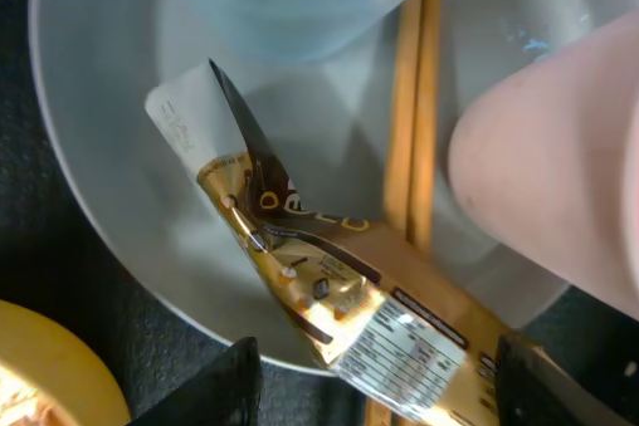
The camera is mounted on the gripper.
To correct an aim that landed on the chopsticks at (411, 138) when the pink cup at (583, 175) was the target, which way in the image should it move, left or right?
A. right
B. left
A
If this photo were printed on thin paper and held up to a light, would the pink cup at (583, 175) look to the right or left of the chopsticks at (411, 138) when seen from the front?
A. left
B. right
B
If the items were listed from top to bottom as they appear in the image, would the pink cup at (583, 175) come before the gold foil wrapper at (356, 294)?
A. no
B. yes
B
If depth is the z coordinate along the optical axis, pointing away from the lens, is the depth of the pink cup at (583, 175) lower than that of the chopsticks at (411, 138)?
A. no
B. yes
B
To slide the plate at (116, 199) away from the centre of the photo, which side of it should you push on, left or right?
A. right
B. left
A
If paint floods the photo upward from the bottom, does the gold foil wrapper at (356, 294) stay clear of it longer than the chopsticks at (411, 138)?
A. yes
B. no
B
